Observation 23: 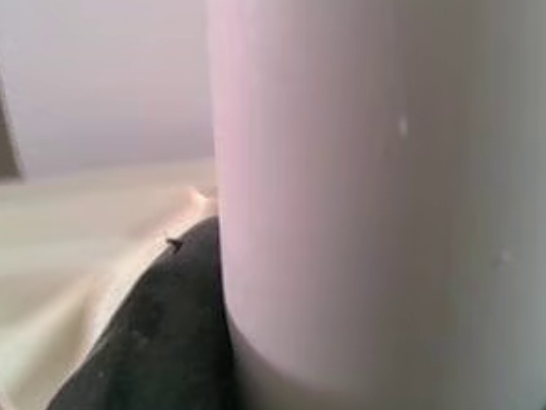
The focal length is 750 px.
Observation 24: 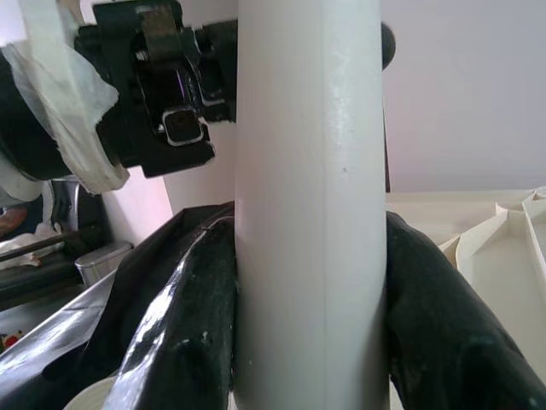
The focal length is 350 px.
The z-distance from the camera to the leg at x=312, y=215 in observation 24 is 6.4 cm.
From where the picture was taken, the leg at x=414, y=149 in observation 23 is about 5.4 cm away.
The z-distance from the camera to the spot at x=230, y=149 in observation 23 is 6.3 cm.
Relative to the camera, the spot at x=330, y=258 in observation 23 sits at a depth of 5.8 cm.
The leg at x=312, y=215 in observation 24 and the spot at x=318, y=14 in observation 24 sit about 3.9 cm from each other.
